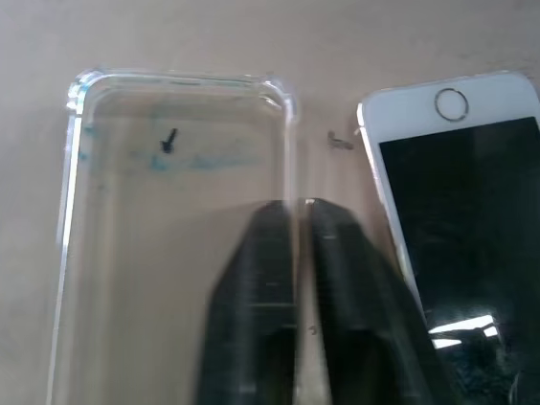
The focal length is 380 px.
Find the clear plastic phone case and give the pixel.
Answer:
(169, 207)

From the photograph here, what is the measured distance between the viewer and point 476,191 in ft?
0.35

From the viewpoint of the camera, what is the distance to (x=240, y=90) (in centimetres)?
11.1

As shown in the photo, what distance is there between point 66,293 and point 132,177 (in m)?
0.04

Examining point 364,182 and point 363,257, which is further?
point 364,182

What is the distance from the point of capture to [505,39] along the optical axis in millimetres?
122

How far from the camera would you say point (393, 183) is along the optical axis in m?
0.10

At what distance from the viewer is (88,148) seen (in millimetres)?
104

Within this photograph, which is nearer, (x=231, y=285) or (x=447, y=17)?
(x=231, y=285)

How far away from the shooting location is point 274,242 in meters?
0.08

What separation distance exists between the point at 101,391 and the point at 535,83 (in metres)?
0.16

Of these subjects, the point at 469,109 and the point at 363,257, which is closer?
the point at 363,257

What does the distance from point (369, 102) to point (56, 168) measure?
0.295ft

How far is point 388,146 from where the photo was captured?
0.11 meters

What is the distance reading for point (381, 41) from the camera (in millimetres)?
118

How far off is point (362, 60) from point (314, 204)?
5.1cm

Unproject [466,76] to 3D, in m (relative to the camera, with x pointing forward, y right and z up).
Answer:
(0.116, 0.061, 0.039)

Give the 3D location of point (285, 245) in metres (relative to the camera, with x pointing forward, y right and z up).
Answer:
(0.074, 0.003, -0.008)
